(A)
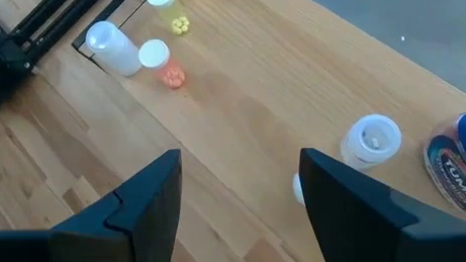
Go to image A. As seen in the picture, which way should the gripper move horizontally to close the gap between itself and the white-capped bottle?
left

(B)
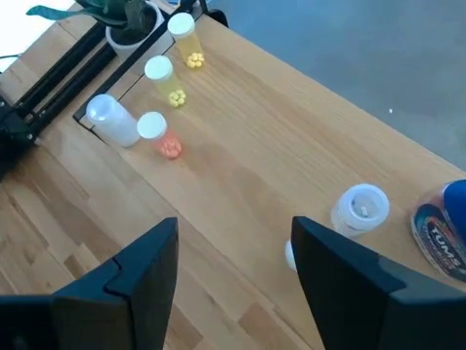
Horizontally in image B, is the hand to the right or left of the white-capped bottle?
right

